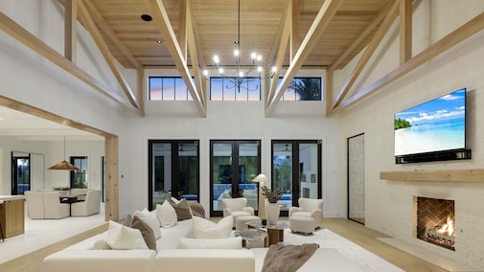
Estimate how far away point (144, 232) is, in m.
3.121
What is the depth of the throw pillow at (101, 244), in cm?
283.8
